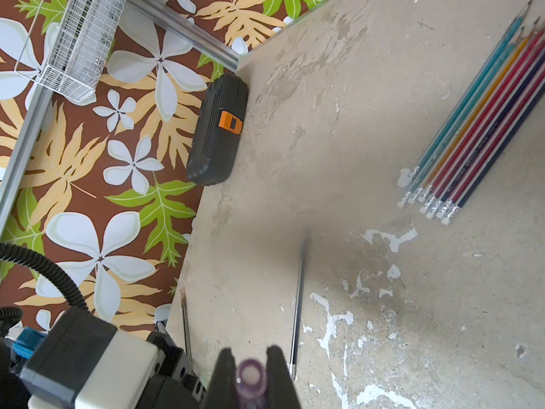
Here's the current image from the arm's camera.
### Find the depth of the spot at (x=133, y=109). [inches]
Close to 29.1 in.

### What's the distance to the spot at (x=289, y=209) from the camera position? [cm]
49.6 cm, roughly.

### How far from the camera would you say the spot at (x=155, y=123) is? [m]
Maybe 0.775 m.

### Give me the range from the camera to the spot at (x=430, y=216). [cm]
Somewhere near 31.9 cm.

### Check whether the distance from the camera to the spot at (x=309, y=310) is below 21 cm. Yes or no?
no

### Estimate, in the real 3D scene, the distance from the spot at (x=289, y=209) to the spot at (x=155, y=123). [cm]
About 48.7 cm, straight-line.

